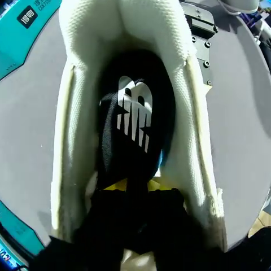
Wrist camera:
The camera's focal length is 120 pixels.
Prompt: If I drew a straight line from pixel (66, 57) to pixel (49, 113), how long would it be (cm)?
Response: It comes to 9.1 cm.

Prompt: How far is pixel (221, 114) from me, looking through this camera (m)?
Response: It's 0.131 m away.

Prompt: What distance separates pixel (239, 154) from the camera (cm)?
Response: About 13.1 cm.

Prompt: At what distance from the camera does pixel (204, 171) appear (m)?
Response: Roughly 0.049 m from the viewpoint.

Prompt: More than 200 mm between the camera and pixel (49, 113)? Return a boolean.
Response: False

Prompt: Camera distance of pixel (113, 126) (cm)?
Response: Approximately 9.9 cm.

